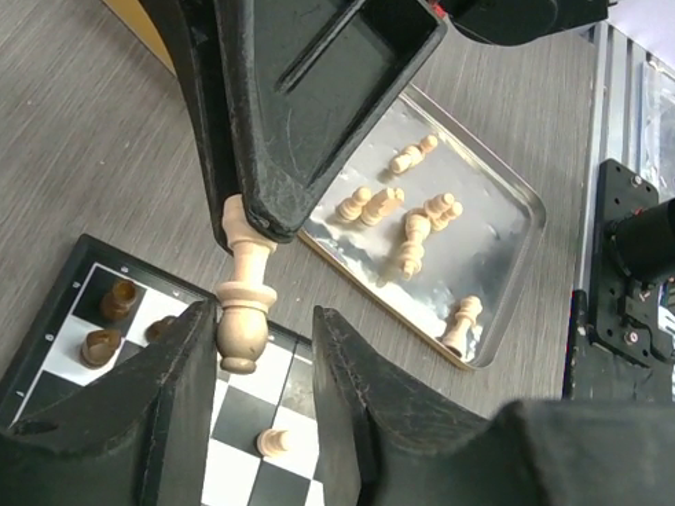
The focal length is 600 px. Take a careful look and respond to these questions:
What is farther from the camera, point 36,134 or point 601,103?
point 601,103

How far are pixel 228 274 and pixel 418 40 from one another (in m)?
0.235

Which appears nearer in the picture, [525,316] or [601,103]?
[525,316]

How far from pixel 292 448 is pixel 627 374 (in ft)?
1.057

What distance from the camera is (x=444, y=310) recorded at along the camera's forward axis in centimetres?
45.0

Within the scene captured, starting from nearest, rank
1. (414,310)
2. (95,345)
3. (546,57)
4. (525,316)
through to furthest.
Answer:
(95,345) < (414,310) < (525,316) < (546,57)

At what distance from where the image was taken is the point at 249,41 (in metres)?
0.144

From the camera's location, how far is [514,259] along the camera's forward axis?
0.506 meters

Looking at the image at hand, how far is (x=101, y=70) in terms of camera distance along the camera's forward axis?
38.1cm

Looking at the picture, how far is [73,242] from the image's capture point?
33.4 cm

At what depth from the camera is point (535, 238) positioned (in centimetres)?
52.7

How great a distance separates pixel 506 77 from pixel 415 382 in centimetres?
55.5

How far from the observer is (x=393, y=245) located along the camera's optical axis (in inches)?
17.60

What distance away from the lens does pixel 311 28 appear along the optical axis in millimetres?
162

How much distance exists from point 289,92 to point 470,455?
0.126 meters

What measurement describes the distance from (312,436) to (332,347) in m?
0.254

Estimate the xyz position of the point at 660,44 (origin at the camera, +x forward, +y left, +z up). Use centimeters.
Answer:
(73.6, -37.7, 24.6)

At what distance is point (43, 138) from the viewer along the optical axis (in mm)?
346

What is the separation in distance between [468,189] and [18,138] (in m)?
0.344

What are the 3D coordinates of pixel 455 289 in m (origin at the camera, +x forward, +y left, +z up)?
(0.462, -0.088, -0.027)

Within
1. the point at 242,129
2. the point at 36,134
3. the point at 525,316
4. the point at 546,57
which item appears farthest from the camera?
the point at 546,57

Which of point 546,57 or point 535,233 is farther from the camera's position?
point 546,57

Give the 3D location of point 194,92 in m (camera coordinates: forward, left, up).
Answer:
(0.161, 0.040, 0.044)
